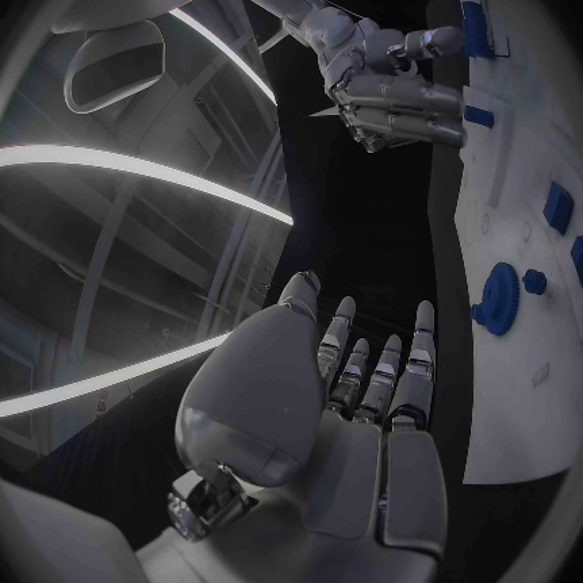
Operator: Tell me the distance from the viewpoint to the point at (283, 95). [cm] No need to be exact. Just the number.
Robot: 120
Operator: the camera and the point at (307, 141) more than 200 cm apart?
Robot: no
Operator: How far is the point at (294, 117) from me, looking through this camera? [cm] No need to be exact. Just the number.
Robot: 128
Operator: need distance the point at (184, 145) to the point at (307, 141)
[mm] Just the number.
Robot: 1655
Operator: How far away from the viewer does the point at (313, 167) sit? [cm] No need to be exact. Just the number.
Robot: 148
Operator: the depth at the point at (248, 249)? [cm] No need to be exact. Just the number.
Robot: 318
